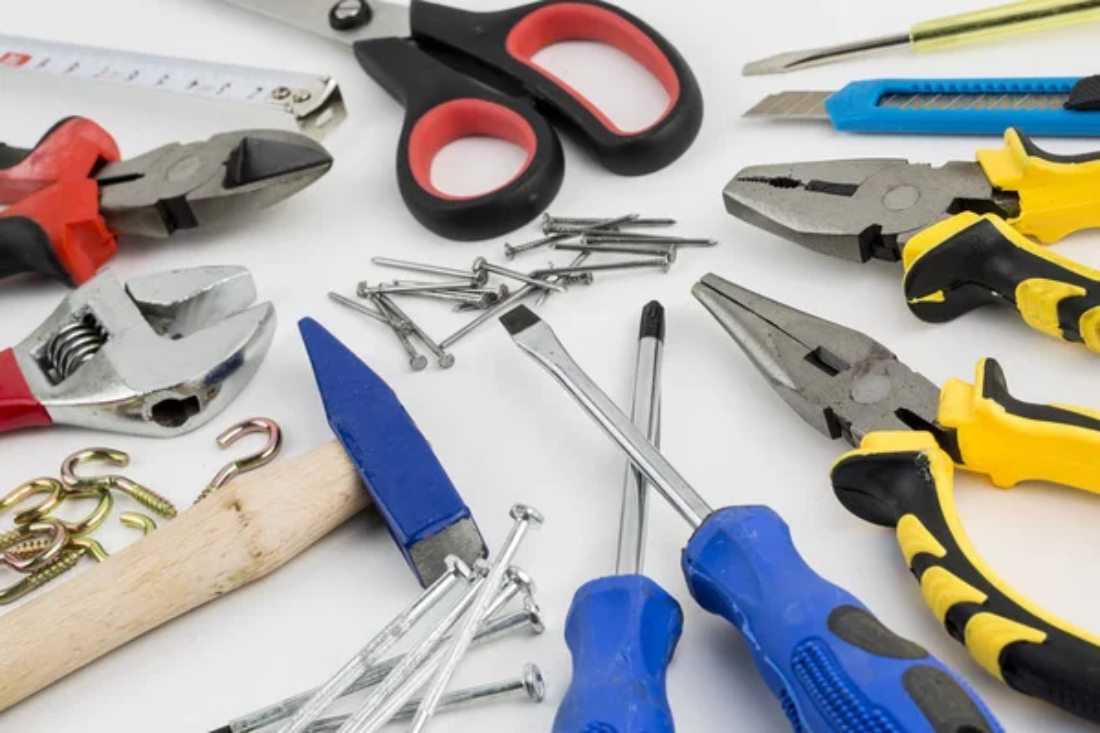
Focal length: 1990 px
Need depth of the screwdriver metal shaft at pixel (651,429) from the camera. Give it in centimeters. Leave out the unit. 55.3
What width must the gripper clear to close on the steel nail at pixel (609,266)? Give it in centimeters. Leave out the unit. 0.2
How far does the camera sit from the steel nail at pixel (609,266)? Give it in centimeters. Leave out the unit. 61.0
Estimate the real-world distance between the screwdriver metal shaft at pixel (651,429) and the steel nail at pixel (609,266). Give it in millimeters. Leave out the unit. 75
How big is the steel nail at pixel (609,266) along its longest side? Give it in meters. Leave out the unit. 0.042
